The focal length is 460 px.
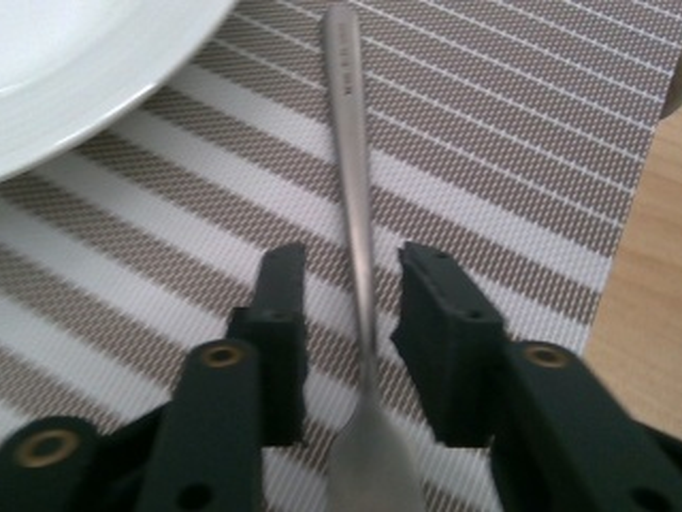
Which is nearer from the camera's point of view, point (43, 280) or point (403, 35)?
point (43, 280)

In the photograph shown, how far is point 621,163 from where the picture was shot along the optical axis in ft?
0.499

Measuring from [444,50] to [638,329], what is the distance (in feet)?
0.348

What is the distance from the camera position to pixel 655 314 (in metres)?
0.138

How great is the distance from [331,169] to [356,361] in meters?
0.058

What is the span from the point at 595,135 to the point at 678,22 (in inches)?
2.40

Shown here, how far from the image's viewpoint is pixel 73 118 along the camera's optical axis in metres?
0.102

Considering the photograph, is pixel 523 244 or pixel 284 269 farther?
pixel 523 244

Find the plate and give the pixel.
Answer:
(1, 86)

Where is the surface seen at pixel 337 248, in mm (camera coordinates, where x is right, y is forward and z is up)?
(-1, 135, 2)

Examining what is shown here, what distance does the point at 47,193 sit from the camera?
132mm

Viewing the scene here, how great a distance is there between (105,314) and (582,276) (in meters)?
0.136

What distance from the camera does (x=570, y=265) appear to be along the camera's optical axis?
5.50 inches

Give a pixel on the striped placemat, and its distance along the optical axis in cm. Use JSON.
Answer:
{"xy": [523, 161], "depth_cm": 14.9}

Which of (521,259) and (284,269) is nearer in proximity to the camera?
(284,269)

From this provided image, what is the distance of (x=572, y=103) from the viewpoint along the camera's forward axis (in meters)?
0.158

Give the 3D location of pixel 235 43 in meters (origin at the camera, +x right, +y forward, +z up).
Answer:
(-0.036, 0.154, 0.072)

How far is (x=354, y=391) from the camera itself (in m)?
0.123

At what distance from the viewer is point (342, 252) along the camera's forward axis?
13.5cm
